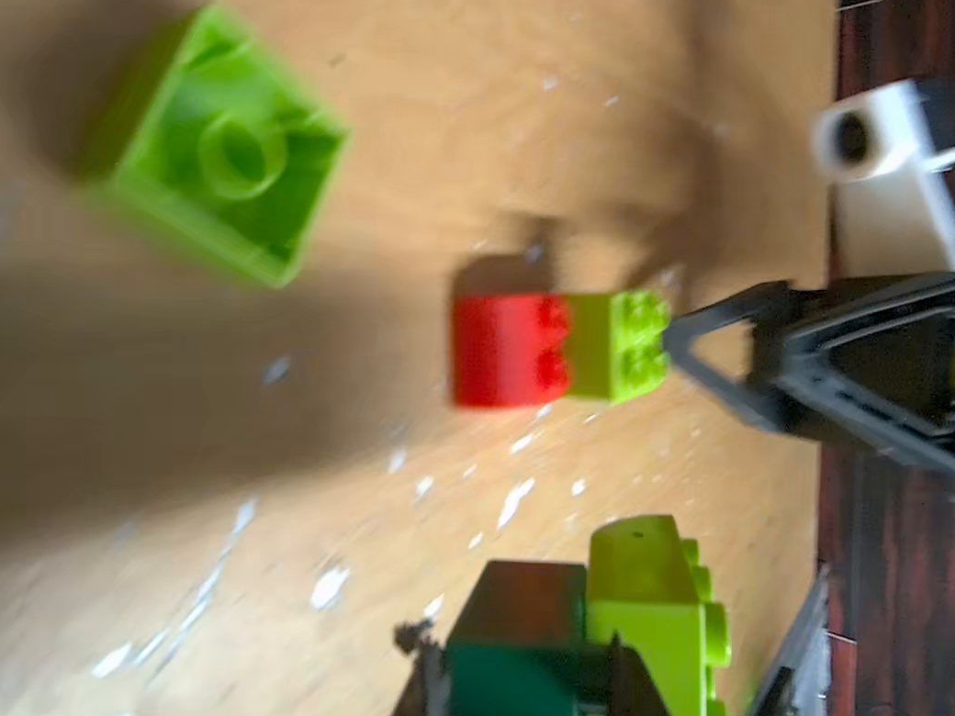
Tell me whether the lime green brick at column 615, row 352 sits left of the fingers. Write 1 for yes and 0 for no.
0
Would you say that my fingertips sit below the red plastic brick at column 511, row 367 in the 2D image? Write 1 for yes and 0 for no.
1
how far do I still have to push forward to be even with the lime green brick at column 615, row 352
10.3 cm
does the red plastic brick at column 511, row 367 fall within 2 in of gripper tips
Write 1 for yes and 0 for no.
0
